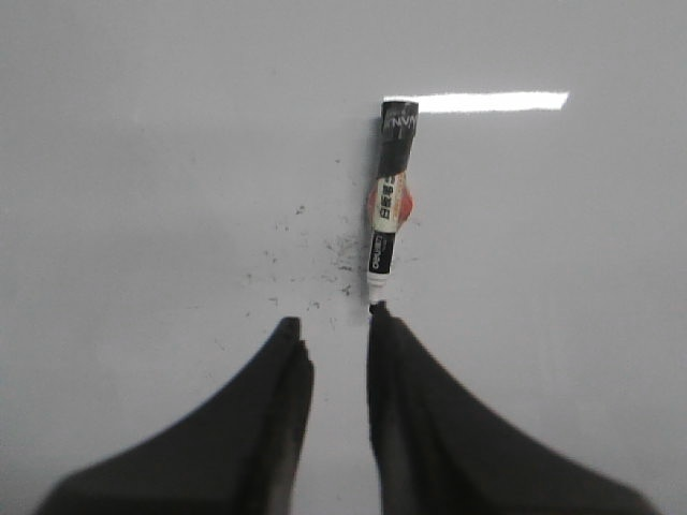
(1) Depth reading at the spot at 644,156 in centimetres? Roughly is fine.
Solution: 34
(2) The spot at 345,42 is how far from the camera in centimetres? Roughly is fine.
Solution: 33
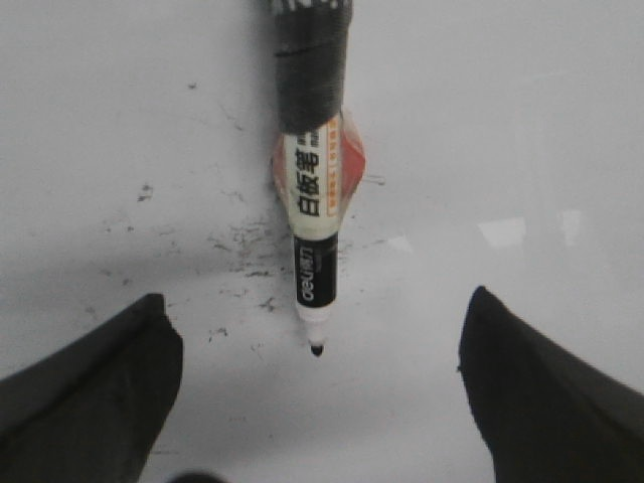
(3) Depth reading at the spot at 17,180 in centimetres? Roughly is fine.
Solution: 16
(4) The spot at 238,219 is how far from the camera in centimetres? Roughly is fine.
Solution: 17
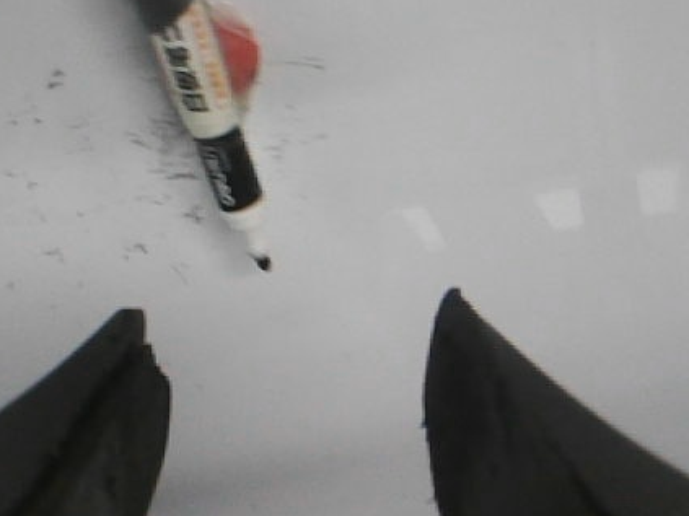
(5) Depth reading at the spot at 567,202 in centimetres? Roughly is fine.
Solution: 29
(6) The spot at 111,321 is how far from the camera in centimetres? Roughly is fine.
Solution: 12
